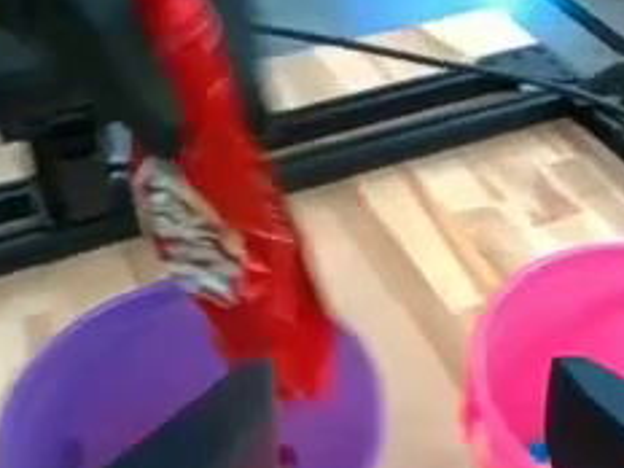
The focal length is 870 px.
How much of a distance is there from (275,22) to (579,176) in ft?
6.790

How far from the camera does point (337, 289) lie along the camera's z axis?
0.539 m

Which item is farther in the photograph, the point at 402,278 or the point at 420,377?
the point at 402,278

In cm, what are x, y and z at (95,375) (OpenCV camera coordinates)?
(-9.2, 6.1, 37.6)

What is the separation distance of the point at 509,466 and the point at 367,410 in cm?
5.8

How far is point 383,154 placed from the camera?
62.9cm

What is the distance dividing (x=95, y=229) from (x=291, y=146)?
0.153 m

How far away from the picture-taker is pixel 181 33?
13.8 centimetres

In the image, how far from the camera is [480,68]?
0.677m

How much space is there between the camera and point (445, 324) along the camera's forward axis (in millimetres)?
511

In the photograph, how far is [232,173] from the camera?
5.62 inches

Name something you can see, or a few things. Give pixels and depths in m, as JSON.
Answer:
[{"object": "shiny red candy", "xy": [219, 181], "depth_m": 0.143}]

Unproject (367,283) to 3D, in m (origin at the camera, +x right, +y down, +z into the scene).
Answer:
(0.035, 0.031, 0.541)

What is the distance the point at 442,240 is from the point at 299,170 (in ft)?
0.369

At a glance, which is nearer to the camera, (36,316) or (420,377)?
(420,377)

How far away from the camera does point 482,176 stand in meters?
0.616

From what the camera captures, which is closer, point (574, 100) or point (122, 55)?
point (122, 55)

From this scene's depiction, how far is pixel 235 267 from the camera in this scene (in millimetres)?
150
